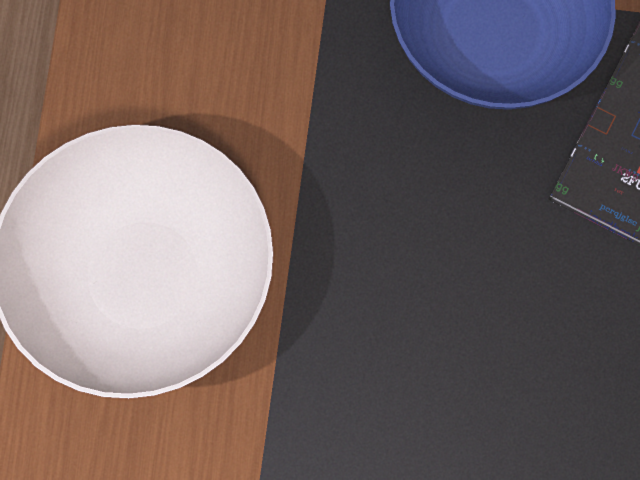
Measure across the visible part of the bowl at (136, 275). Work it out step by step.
True size ≈ 19.1 cm
Endpoints: (136, 125), (136, 396)
Size in the image = 396 − 125 = 271 px
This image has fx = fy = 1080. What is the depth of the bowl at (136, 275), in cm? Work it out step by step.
Depth = focal length × true size ÷ size in the image = 1080 × 19.1 ÷ 271 = 76.1 cm
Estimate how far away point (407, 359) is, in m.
0.769
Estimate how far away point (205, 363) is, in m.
0.727
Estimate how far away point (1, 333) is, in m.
1.572
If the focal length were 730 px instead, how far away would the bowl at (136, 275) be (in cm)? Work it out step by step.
Depth = focal length × true size ÷ size in the image = 730 × 19.1 ÷ 271 = 51.5 cm
